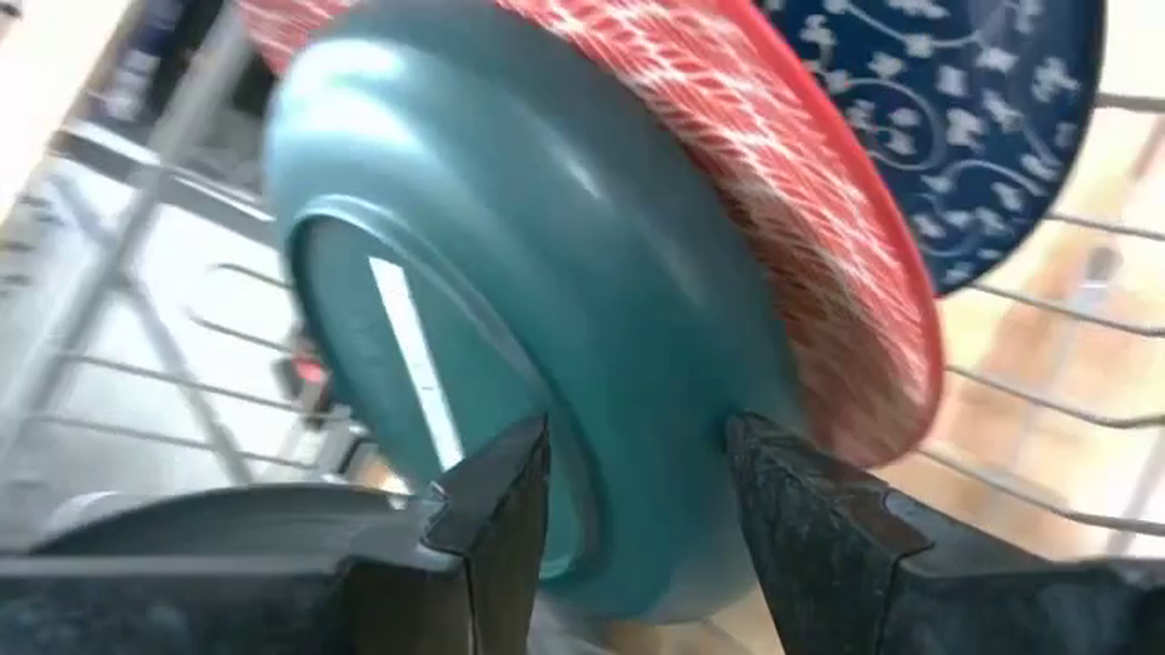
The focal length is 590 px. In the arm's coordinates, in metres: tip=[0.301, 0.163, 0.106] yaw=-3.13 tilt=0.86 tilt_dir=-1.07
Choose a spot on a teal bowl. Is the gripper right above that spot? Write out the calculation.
Teal bowl: at (547, 310)
Spot straight below the gripper: (642, 436)
Offset right in the picture ≈ -0.007 m
Offset up in the picture ≈ 0.019 m
Picture right, in the arm's axes = (cos(yaw), sin(yaw)) = (cos(-3.13), sin(-3.13)) = (-1.000, -0.012)
Picture up, in the arm's axes = (-sin(yaw), cos(yaw)) = (0.012, -1.000)
Move = offset right * picture right + offset up * picture up = -0.007 * (-1.000, -0.012) + 0.019 * (0.012, -1.000) = (0.007, -0.019) m
Goal = tip + move = (0.301, 0.163) + (0.007, -0.019) = (0.308, 0.144) m
Distance to move = sqrt(0.007^2 + (-0.019)^2) = 0.02025 m
Lined up (within 0.02 m)? 0.02025 >= 0.02, so no
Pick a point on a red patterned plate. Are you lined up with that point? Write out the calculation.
Red patterned plate: at (801, 237)
Spot straight below the gripper: (642, 436)
Offset right in the picture ≈ 0.033 m
Offset up in the picture ≈ 0.030 m
Picture right, in the arm's axes = (cos(yaw), sin(yaw)) = (cos(-3.13), sin(-3.13)) = (-1.000, -0.012)
Picture up, in the arm's axes = (-sin(yaw), cos(yaw)) = (0.012, -1.000)
Move = offset right * picture right + offset up * picture up = 0.033 * (-1.000, -0.012) + 0.030 * (0.012, -1.000) = (-0.033, -0.030) m
Goal = tip + move = (0.301, 0.163) + (-0.033, -0.030) = (0.268, 0.133) m
Distance to move = sqrt((-0.033)^2 + (-0.030)^2) = 0.045 m
Lined up (within 0.02 m)? 0.045 >= 0.02, so no
